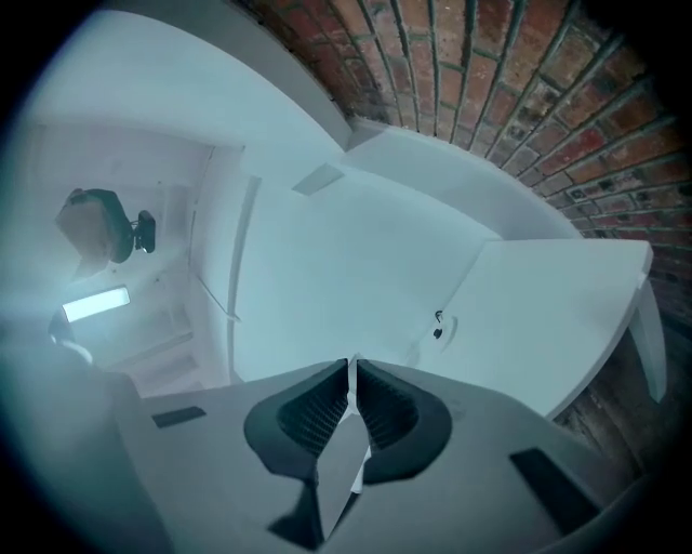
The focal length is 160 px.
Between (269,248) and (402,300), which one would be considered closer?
(402,300)

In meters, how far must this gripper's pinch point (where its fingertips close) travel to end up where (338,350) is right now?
0.857

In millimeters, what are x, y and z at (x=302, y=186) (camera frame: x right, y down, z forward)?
(-222, -426, 673)

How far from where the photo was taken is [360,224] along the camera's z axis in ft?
2.333

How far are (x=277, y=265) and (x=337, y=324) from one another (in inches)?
20.17

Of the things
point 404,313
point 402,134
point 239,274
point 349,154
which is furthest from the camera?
point 239,274

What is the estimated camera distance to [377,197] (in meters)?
0.658

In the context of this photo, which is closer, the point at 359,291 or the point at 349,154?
the point at 349,154

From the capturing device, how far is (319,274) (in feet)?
2.767

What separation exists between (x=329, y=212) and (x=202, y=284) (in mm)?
1660

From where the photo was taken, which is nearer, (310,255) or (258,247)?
(310,255)

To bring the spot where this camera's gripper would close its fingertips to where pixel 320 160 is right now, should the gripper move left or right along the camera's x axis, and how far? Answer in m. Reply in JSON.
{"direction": "left", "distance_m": 0.116}

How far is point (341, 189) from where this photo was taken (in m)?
0.714

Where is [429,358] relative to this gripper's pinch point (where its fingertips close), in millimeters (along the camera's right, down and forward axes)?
(276, 216, 390)

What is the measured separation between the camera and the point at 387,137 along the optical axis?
45.6cm

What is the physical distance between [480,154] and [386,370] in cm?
60.3

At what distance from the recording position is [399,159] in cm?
46.3

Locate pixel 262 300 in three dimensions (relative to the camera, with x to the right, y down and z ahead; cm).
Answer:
(-63.1, 14.5, 107.8)

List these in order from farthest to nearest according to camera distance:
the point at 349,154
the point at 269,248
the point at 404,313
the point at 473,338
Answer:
the point at 269,248, the point at 404,313, the point at 349,154, the point at 473,338

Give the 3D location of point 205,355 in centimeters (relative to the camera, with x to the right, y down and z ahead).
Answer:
(-220.4, 114.9, 187.4)

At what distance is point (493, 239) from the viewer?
1.453 feet

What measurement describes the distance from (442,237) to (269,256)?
958 millimetres

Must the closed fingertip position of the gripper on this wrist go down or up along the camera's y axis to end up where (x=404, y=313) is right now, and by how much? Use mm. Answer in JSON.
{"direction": "down", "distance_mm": 96}

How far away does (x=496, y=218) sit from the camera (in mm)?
383

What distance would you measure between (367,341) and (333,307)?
0.245 meters

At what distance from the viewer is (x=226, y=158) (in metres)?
0.945

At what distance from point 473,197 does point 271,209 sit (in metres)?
1.010
